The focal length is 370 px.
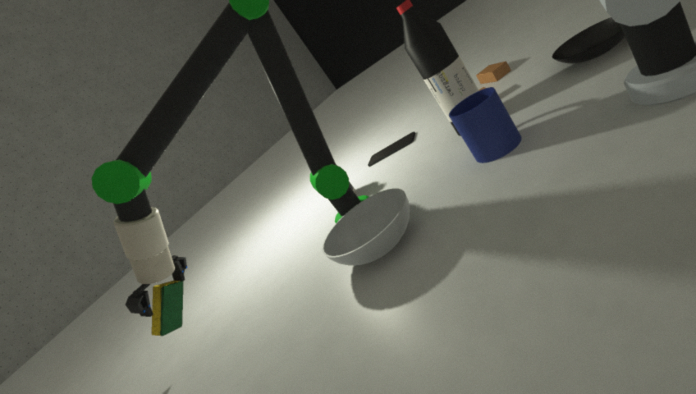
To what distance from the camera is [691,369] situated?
0.255 metres

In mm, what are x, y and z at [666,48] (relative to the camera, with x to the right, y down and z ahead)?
(407, -190, 479)

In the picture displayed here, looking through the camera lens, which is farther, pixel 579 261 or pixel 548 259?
pixel 548 259

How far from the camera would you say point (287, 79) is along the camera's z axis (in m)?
0.725

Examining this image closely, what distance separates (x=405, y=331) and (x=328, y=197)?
0.372 metres

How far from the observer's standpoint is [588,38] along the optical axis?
817 mm

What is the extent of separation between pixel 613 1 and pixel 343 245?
0.538 metres

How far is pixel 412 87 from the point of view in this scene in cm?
175.3

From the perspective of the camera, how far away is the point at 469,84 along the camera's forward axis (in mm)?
808

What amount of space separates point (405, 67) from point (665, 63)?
210.1 centimetres

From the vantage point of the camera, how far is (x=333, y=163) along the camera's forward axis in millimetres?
787

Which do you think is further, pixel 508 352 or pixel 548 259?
pixel 548 259

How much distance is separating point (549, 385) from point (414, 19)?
0.701m

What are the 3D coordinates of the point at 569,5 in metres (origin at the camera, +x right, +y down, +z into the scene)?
(0.709, -0.615, 1.202)

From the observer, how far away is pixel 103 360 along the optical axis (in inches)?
48.71

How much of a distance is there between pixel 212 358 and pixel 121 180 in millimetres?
379

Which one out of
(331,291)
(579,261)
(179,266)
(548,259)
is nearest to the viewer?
(579,261)

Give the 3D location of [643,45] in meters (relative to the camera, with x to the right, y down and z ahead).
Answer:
(0.387, -0.198, 0.491)

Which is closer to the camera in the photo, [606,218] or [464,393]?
[464,393]

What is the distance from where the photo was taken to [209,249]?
164.9 centimetres

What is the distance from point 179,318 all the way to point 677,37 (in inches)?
37.59

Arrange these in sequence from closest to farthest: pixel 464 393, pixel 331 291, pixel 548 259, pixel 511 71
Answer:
pixel 464 393 < pixel 548 259 < pixel 331 291 < pixel 511 71

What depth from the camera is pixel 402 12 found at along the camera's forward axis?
78.1cm
